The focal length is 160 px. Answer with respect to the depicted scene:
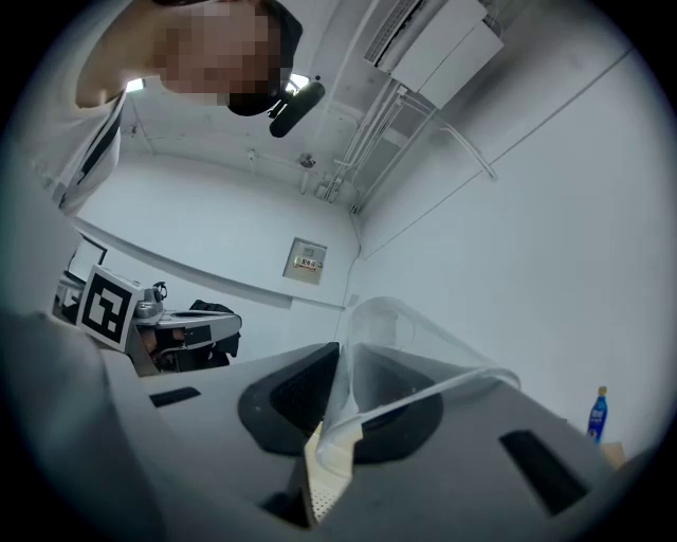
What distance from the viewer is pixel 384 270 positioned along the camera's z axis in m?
1.619

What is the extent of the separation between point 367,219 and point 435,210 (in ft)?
4.410

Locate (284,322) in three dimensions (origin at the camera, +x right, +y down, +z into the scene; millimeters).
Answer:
(-660, 636, 1737)

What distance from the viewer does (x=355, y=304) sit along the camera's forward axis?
2.008m

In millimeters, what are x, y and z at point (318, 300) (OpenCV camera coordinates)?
(-270, 401, 1925)

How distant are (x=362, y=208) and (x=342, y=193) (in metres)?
0.428

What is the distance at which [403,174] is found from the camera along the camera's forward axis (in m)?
1.666

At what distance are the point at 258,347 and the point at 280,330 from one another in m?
0.315

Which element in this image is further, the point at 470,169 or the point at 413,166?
the point at 413,166

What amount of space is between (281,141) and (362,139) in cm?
114.9

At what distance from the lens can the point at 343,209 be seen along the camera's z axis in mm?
2573

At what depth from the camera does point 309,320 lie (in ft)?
5.959

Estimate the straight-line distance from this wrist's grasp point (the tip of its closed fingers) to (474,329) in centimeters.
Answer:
88.3

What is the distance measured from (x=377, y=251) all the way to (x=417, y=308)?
965mm

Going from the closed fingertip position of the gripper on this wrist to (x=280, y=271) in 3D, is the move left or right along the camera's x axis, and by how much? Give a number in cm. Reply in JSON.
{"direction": "left", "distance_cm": 72.2}

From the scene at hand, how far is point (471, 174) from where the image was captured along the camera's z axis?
822 mm

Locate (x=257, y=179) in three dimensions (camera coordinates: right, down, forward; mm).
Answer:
(-1320, -1398, 2172)

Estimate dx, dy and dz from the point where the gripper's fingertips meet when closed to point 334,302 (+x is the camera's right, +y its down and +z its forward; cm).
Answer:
(-7.0, 38.7, 188.0)

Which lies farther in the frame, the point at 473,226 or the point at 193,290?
the point at 193,290

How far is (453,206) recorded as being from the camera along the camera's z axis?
37.51 inches

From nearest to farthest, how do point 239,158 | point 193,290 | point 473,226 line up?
point 473,226
point 193,290
point 239,158

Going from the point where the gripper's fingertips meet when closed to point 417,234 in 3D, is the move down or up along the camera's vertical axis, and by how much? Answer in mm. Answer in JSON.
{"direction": "up", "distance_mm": 337}

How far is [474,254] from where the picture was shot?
0.743m

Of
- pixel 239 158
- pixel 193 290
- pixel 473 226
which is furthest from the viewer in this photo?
pixel 239 158

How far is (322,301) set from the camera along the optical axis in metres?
1.931

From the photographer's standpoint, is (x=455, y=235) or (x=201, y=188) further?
(x=201, y=188)

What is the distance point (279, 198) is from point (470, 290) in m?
2.477
